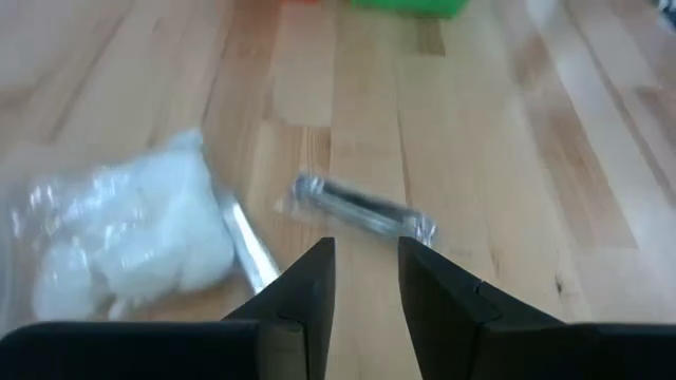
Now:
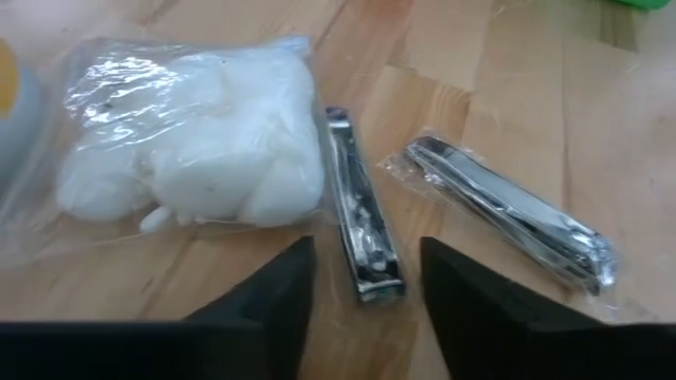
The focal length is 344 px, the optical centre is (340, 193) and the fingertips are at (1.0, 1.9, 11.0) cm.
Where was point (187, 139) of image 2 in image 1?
[125, 248]
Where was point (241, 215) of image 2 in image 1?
[178, 288]
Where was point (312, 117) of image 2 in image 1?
[212, 199]
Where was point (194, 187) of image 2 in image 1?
[139, 280]
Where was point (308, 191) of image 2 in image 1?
[222, 258]
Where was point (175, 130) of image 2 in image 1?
[114, 243]
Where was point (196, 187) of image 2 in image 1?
[141, 280]
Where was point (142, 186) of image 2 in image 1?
[102, 289]
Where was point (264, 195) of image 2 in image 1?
[190, 272]
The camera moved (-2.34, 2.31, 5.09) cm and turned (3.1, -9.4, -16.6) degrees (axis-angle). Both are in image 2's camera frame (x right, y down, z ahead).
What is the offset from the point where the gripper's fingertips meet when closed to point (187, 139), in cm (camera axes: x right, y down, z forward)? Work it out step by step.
In image 1: (125, 248)
Lens distortion: small
Without the rotation = (125, 248) rotated by (-3.1, 9.4, 16.6) degrees = (187, 210)
Parallax in y = 210 - 139 = 71 px
Pixels from centre = 210 - 193 = 17 px
Depth = (focal length * move down - pixels from centre * move ahead) / parallax = (344 * 2.31 - 17 * 5.09) / 71 = (794.64 - 86.53) / 71 = 708.11 / 71 = 10.0 cm
Right of the camera = (x - centre x) * depth / focal length = (187 - 340) * 10.0 / 344 = -4.4 cm
Down from the camera = (y - centre y) * depth / focal length = (139 - 193) * 10.0 / 344 = -1.6 cm
From the fingertips = (right, down, depth) - fingertips = (-4.4, -1.6, 10.0) - (1.0, 1.9, 11.0) = (-5.4, -3.5, -1.0) cm
If I closed now, would that point be between the fingertips? no
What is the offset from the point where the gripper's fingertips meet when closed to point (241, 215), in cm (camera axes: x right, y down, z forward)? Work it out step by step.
In image 1: (178, 288)
Lens distortion: small
Without the rotation = (178, 288) rotated by (-3.1, 9.4, 16.6) degrees = (219, 261)
Parallax in y = 261 - 215 = 46 px
Pixels from centre = 261 - 193 = 68 px
Depth = (focal length * move down - pixels from centre * move ahead) / parallax = (344 * 2.31 - 68 * 5.09) / 46 = (794.64 - 346.12) / 46 = 448.52 / 46 = 9.8 cm
Right of the camera = (x - centre x) * depth / focal length = (241 - 340) * 9.8 / 344 = -2.8 cm
Down from the camera = (y - centre y) * depth / focal length = (215 - 193) * 9.8 / 344 = 0.6 cm
From the fingertips = (right, down, depth) - fingertips = (-2.8, 0.6, 9.8) - (1.0, 1.9, 11.0) = (-3.8, -1.3, -1.2) cm
If I closed now, would that point be between the fingertips? maybe
